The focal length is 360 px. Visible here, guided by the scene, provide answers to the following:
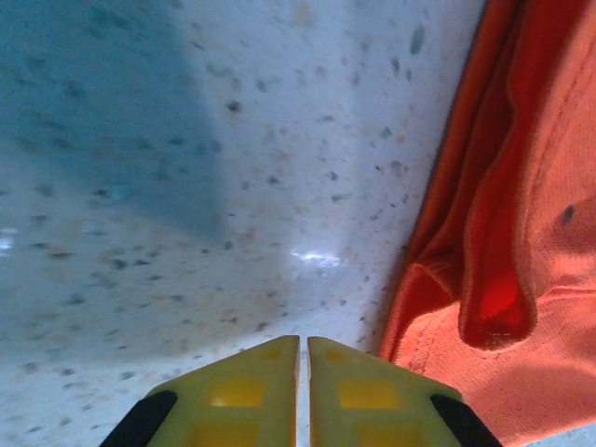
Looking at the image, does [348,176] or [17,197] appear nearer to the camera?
[17,197]

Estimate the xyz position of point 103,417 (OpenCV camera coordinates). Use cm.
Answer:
(-5.0, 5.0, 9.3)

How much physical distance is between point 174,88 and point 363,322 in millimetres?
84

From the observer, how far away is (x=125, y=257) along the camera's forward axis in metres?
0.07

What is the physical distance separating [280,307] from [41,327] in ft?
0.18

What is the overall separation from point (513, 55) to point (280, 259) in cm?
7.1

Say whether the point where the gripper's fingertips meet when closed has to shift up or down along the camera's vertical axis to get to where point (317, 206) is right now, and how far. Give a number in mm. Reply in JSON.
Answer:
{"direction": "up", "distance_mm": 38}

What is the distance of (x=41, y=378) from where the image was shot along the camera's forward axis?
0.08m

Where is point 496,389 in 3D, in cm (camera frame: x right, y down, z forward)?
(8.7, 7.3, 15.6)

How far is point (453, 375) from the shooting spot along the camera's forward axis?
0.14 meters

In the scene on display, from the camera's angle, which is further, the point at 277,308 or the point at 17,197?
the point at 277,308

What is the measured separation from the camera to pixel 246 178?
0.251 feet

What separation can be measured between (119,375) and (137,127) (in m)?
0.06

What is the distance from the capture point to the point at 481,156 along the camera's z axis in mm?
90

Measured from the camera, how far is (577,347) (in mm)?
165

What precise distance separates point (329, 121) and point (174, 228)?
40 mm

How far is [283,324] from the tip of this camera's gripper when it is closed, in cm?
1.1

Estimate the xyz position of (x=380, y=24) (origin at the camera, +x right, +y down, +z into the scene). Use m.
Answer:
(0.016, -0.039, 0.072)

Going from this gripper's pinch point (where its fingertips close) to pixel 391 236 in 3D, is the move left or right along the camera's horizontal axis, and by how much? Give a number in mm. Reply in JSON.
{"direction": "right", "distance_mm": 24}

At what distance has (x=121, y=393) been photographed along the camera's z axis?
0.299 ft

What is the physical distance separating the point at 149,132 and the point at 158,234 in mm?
21

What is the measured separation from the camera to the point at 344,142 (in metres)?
0.08

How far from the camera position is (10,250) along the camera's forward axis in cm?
6.6

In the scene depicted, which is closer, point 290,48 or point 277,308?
point 290,48

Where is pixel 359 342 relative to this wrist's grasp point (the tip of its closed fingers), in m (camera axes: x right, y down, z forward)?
(0.019, 0.004, 0.023)
